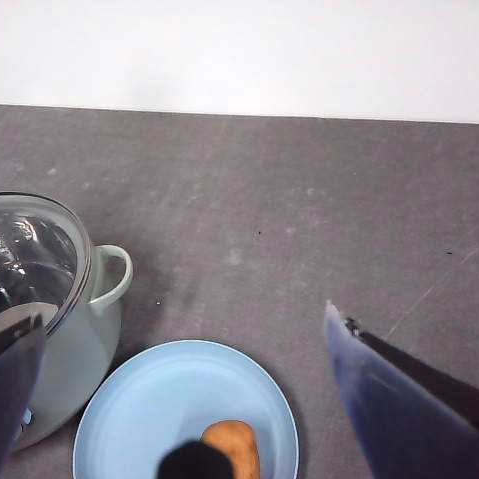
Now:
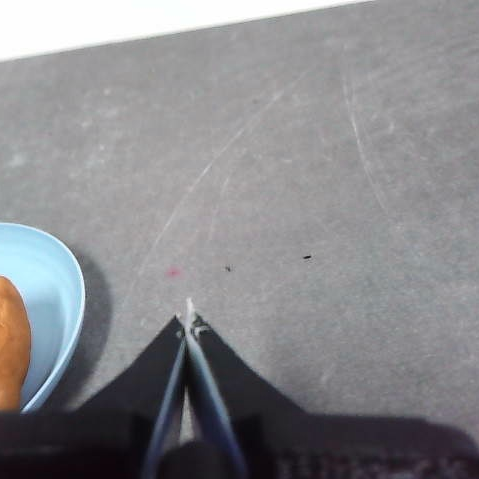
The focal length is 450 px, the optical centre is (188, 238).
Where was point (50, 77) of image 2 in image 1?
[259, 154]
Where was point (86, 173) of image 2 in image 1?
[290, 295]
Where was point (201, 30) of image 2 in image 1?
[407, 125]
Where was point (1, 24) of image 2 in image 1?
[224, 86]
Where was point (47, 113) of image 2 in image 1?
[257, 204]
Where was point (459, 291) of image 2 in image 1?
out of view
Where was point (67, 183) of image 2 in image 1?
[274, 301]
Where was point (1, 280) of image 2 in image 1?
[249, 431]
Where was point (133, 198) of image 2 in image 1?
hidden
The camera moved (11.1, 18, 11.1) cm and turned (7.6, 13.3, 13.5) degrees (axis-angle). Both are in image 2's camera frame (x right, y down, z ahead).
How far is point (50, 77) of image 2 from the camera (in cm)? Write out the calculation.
In image 1: (259, 154)
Lens distortion: small
With the camera's turn undone = (259, 154) rotated by (-7.6, -13.3, -13.5) degrees = (140, 213)
Parallax in y = 213 - 77 = 136 px
Pixels from centre = 213 - 238 = -25 px
Depth = (focal length × move down - pixels from centre × move ahead) / parallax = (450 × 18 - (-25) × 11.1) / 136 = (8100 - (-277.5)) / 136 = 8377.5 / 136 = 61.6 cm
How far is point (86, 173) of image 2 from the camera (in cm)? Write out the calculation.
In image 1: (290, 295)
Lens distortion: small
With the camera's turn undone = (290, 295) rotated by (-7.6, -13.3, -13.5) degrees = (203, 341)
Parallax in y = 341 - 173 = 168 px
Pixels from centre = 341 - 238 = 103 px
Depth = (focal length × move down - pixels from centre × move ahead) / parallax = (450 × 18 - 103 × 11.1) / 168 = (8100 - 1143.3) / 168 = 6956.7 / 168 = 41.4 cm
